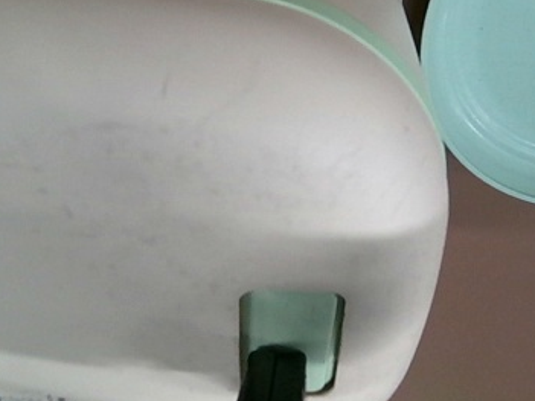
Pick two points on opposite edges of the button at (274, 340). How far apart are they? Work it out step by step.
Physical size ≈ 2.5 cm
Opposite edges: (239, 339), (338, 343)
Size in pixels = √((338 - 239)² + (343 - 339)²) = 99 px
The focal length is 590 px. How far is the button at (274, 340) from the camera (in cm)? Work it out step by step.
Depth = focal length × physical size / size in pixels = 590 × 2.5 / 99 = 14.9 cm
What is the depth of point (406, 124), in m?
0.13
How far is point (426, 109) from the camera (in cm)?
13.9
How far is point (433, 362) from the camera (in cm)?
45.9
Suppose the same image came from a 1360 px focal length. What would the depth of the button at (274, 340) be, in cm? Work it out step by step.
Depth = focal length × physical size / size in pixels = 1360 × 2.5 / 99 = 34.3 cm
